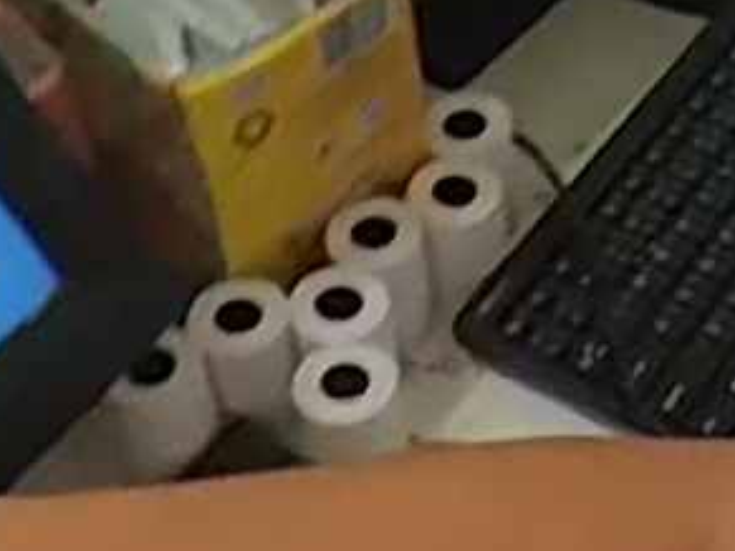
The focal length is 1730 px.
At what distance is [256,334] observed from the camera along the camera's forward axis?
0.680 m

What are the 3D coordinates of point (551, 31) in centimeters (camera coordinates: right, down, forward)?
(9.2, -12.2, 86.5)

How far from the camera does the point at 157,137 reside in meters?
0.650

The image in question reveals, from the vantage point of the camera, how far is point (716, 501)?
1.295 feet

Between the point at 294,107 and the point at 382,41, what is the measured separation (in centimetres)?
4.3

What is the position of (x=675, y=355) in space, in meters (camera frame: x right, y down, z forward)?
(0.124, 0.032, 0.690)

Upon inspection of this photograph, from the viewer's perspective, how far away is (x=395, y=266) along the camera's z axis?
696 millimetres

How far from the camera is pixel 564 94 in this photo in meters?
0.867

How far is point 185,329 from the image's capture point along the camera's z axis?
26.94 inches

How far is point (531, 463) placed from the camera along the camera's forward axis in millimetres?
420

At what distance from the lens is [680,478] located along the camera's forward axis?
16.00 inches

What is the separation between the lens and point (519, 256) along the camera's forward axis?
2.380 feet

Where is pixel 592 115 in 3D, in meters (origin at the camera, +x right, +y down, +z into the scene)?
(0.113, -0.081, 0.864)
